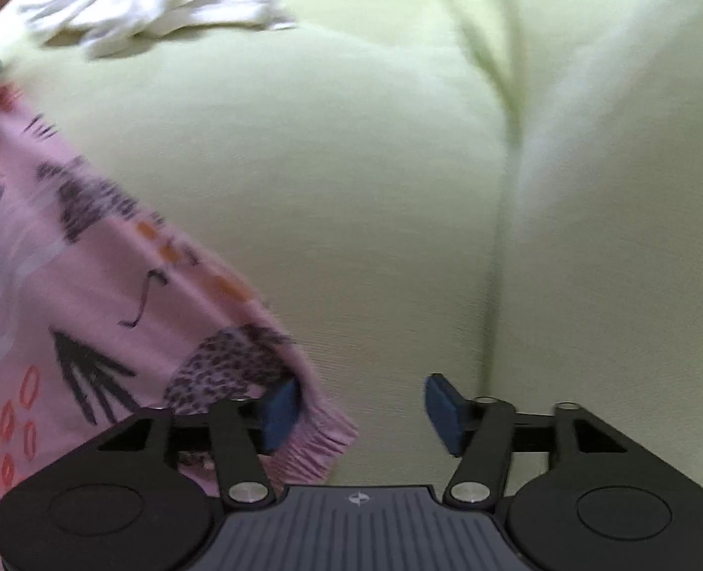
1. i need the depth for the pink garment located at (63, 284)
149 millimetres
2. Along the viewing direction, how far away is the spot at (204, 392)?
155 millimetres
3. Distance of the spot at (452, 566) relative to the pink garment located at (63, 284)?
198 millimetres
4. What's the camera depth reading for the spot at (184, 311)?
164 millimetres
5. Please identify which of the spot at (190, 278) and the spot at (208, 156) is nearest the camera.
the spot at (190, 278)
6. I'd like to know which is nearer the camera: the spot at (462, 85) or the spot at (452, 566).
the spot at (452, 566)
7. Tell me if the spot at (325, 422) is nearer to the camera than 81 millimetres. Reply YES or NO.
NO
